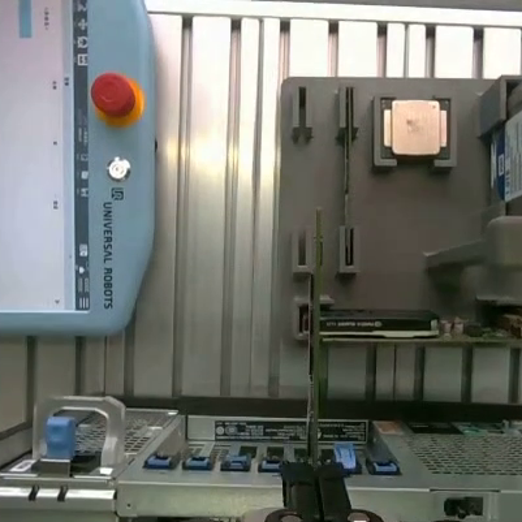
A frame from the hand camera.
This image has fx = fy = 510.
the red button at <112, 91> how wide Around 3.0 cm, I'd say.
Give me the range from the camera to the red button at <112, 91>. Roughly 35.7 cm.
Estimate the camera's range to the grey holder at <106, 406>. It's 28.5 cm away.
